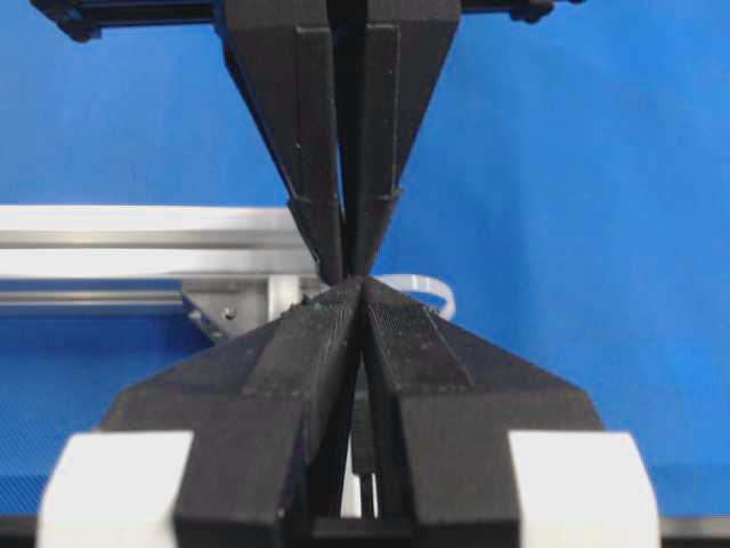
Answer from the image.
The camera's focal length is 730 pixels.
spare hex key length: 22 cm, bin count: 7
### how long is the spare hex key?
The spare hex key is 22 cm long.

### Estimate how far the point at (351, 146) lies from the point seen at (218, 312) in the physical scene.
Roughly 83 millimeters in a straight line.

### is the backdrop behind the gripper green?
No, it's blue.

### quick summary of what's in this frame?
Black gripper fingers meet near the middle of the view, with silver metal rails on the left and a blue surface behind.

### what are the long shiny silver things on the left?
Metal rails or bars.

